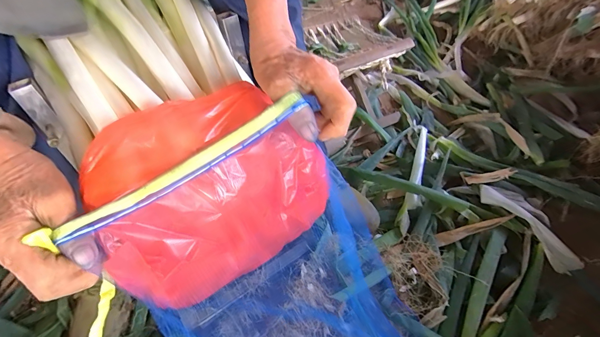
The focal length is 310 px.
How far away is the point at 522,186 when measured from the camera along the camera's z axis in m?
0.679

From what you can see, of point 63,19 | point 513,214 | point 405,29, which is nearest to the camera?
point 63,19

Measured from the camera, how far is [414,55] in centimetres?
119.4

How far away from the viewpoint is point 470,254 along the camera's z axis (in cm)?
59.0

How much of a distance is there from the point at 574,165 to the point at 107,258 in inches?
36.50

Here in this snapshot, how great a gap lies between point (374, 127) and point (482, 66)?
576 millimetres

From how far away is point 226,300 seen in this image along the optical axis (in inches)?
22.86

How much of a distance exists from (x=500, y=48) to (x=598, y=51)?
1.323 feet

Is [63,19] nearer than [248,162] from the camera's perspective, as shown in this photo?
No

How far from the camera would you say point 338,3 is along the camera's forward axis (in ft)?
5.621

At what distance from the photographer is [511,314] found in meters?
0.513

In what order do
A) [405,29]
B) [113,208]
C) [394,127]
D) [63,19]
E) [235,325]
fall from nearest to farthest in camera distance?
[113,208] < [63,19] < [235,325] < [394,127] < [405,29]

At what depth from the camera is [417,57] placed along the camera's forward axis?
1180 millimetres

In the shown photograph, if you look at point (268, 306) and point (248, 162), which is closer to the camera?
point (248, 162)

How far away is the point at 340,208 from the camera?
67.4 cm

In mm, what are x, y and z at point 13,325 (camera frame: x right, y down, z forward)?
(-560, 308, 610)

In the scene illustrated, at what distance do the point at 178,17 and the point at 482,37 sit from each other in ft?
3.996

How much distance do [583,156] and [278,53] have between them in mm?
784

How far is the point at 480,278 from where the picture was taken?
1.801 feet

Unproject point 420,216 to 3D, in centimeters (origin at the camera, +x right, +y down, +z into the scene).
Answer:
(25.9, 10.4, 67.0)

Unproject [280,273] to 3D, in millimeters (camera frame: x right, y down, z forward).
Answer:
(-37, 201, 600)

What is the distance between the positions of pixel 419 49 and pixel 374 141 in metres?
0.560

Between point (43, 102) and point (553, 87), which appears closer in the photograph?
point (43, 102)
